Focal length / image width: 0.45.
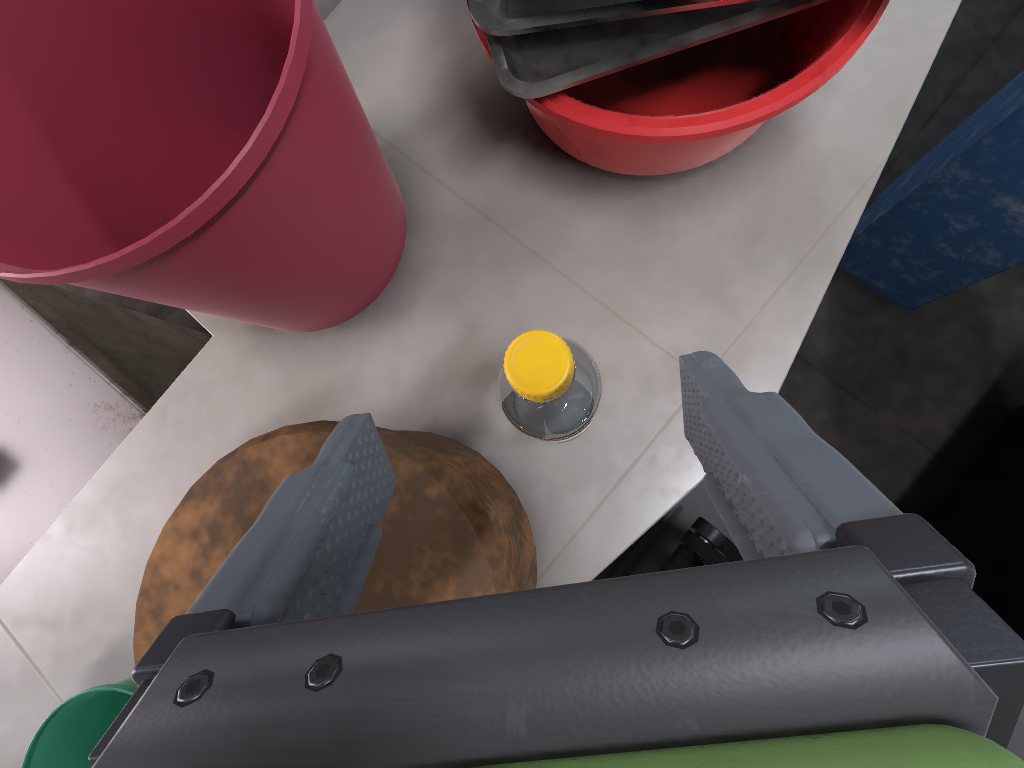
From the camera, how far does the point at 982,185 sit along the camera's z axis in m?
0.783

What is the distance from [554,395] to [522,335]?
0.030m

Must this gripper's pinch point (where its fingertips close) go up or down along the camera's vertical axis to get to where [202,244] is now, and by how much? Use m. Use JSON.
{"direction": "up", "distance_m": 0.087}

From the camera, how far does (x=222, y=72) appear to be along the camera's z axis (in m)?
0.408

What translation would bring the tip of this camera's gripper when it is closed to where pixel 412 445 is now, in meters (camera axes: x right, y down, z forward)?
(-0.063, 0.024, 0.129)

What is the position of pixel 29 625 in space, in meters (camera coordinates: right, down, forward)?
(-0.463, 0.232, 0.465)

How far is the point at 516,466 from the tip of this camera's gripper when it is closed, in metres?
0.277

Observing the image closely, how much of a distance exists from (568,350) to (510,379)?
0.093 feet

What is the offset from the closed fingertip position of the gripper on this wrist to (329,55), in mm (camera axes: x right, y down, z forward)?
(-112, -206, 132)

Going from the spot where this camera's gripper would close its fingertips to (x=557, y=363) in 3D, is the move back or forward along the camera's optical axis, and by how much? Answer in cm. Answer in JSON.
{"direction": "forward", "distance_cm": 5.9}

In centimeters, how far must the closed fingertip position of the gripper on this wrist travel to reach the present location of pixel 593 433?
27.5

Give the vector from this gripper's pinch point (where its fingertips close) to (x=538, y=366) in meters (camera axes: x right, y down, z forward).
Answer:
(0.007, -0.020, 0.060)

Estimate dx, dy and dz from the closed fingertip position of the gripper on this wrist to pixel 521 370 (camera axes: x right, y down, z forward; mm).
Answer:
(-1, -18, 61)

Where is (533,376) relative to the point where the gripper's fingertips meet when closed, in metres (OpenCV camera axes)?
(0.004, -0.016, 0.060)

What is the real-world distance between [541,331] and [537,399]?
3.1 centimetres

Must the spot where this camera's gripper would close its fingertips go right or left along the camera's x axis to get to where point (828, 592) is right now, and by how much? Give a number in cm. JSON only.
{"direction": "right", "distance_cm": 3.1}

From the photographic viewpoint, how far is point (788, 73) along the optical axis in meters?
0.425

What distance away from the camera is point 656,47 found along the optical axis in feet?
1.059

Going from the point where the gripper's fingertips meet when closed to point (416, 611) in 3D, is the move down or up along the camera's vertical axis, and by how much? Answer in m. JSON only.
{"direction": "down", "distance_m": 0.018}

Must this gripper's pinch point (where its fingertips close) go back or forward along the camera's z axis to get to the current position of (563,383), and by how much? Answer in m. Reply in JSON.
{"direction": "forward", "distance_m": 0.058}
